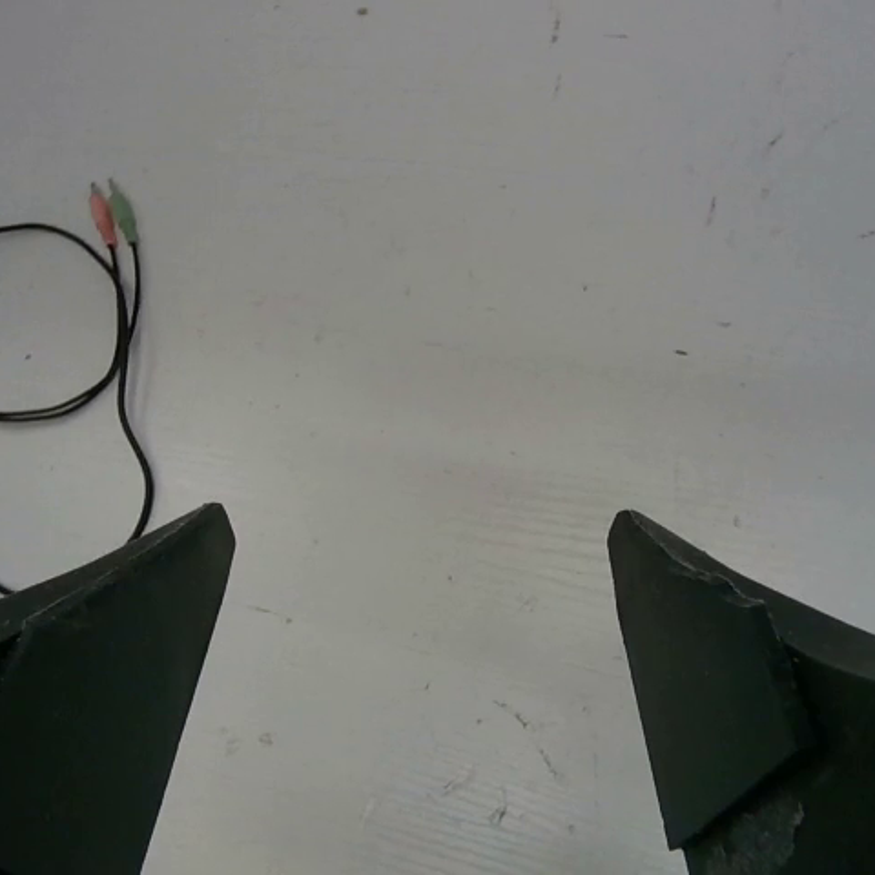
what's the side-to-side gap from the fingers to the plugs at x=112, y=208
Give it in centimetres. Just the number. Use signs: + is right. -18.3
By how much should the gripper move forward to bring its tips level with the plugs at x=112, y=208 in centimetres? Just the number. 27.0
